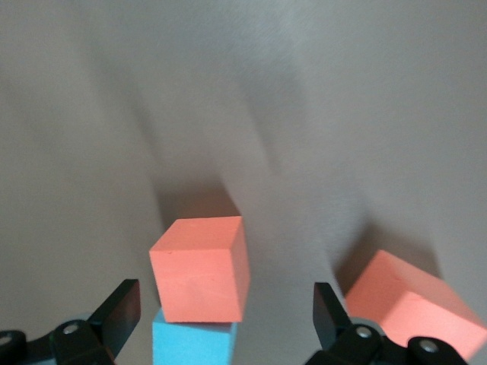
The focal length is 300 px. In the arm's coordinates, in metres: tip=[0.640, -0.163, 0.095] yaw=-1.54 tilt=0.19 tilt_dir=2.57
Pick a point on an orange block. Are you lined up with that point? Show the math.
Orange block: pixel (202, 268)
Spot straight below the gripper: (240, 250)
Offset right in the picture ≈ -0.025 m
Offset up in the picture ≈ -0.006 m
Picture right, in the arm's axes = (cos(yaw), sin(yaw)) = (cos(-1.54), sin(-1.54)) = (0.031, -1.000)
Picture up, in the arm's axes = (-sin(yaw), cos(yaw)) = (1.000, 0.031)
Move = offset right × picture right + offset up × picture up = -0.025 × (0.031, -1.000) + (-0.006) × (1.000, 0.031) = (-0.007, 0.025) m
Goal = tip + move = (0.640, -0.163) + (-0.007, 0.025) = (0.633, -0.138) m
Length of the move = √((-0.007)² + 0.025²) = 0.026 m
Lined up (within 0.02 m)? 0.026 ≥ 0.02, so no
